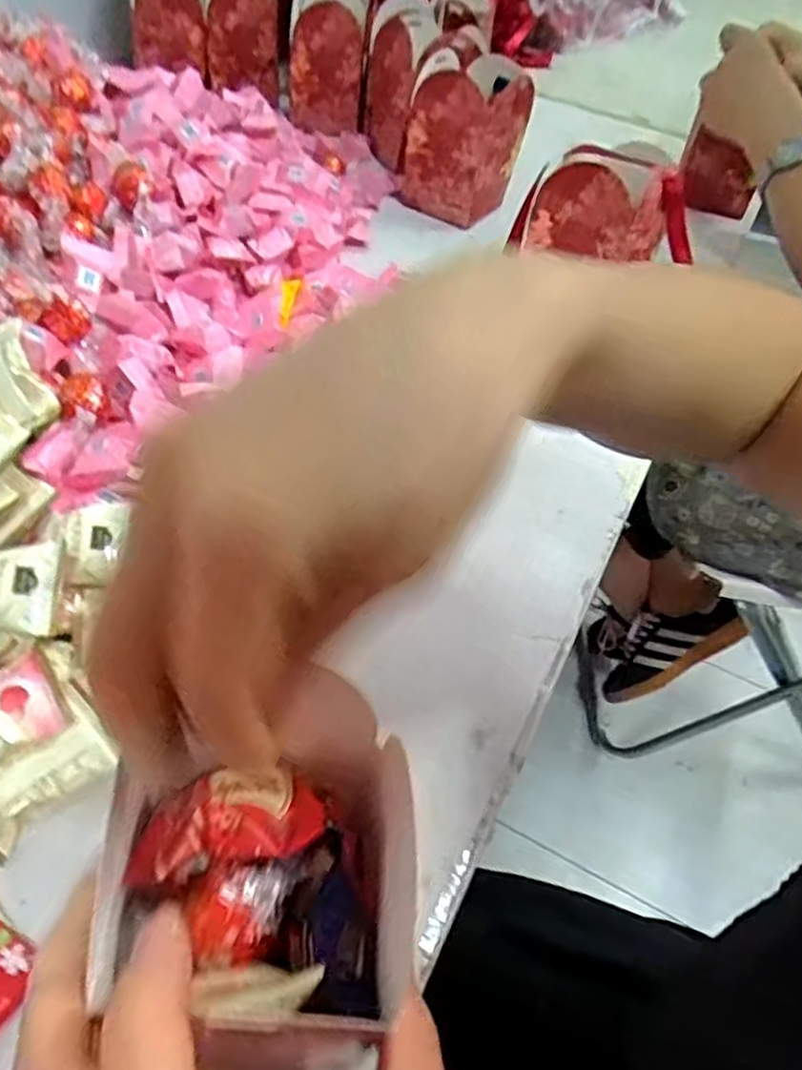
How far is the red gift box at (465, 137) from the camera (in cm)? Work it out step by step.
Edges: (487, 53), (436, 220)
Physical size ≈ 16.2 cm
Size in pixels = √((487 − 436)² + (220 − 53)²) = 175 px
Focal length ≈ 760 px
Depth = focal length × physical size / size in pixels = 760 × 16.2 / 175 = 70.4 cm
